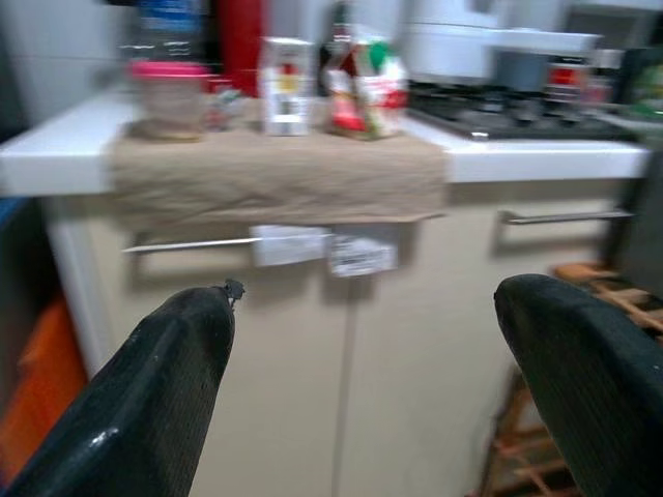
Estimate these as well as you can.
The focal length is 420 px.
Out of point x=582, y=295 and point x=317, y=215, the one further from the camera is point x=317, y=215.
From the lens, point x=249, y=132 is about 44.8 cm away.
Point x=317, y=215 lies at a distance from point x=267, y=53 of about 16.9 cm.
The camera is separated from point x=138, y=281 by 43.4 cm.
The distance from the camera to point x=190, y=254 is 43.4 cm.
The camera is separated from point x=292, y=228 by 42.6 cm.
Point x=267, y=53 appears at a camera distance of 41.7 cm.
